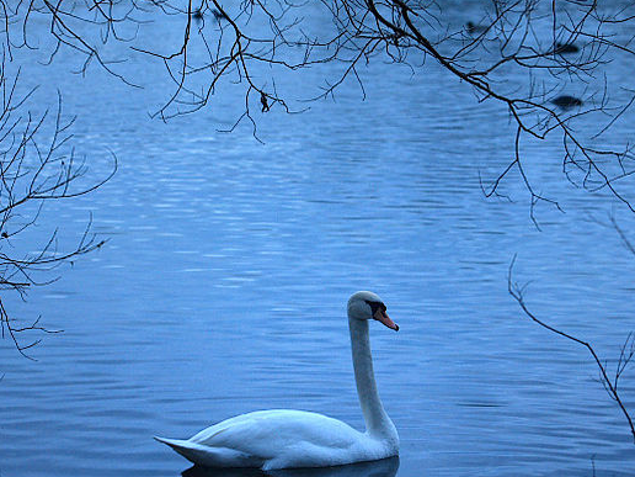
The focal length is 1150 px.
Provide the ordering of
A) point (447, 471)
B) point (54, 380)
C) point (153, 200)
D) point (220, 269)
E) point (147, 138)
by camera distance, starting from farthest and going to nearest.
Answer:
1. point (147, 138)
2. point (153, 200)
3. point (220, 269)
4. point (54, 380)
5. point (447, 471)

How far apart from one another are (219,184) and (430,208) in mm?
4112

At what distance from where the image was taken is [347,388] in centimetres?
984

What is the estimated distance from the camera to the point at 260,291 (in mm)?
13181

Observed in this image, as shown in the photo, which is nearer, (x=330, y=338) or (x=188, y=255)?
(x=330, y=338)

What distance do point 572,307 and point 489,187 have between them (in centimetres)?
781

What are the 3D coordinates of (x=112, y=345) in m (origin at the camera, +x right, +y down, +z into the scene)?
(-1.96, 1.03, 11.00)

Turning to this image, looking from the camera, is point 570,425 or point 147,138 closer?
point 570,425

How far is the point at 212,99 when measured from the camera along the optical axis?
108 ft

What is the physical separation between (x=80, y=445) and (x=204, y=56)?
33.8 metres

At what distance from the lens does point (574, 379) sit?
9.91 metres

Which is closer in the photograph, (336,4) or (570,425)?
(336,4)

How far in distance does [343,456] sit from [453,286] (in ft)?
18.9

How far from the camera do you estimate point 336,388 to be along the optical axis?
9.83 m

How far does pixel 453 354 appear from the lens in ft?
35.2

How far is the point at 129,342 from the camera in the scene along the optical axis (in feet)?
36.6

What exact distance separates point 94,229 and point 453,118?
12972 mm

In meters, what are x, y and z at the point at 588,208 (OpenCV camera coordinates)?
(4.22, -0.46, 17.79)

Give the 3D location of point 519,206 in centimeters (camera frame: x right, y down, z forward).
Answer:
(328, -52, 1860)

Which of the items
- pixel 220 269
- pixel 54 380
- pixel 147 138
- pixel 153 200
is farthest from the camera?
pixel 147 138

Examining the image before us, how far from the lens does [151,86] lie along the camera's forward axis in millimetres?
32259

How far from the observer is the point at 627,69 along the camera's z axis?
124 ft

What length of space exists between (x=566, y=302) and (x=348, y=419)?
4.21 m
